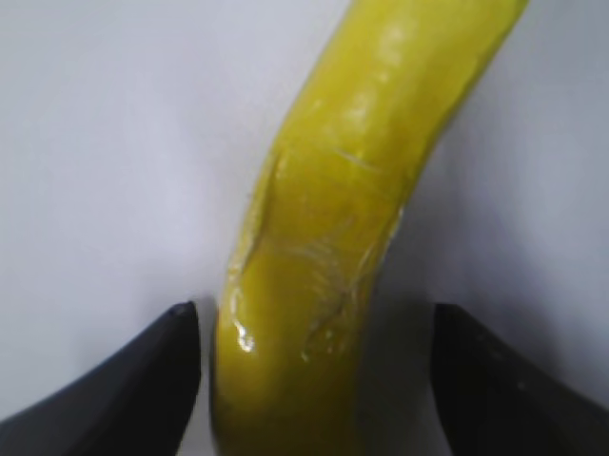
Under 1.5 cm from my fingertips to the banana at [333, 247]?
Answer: nope
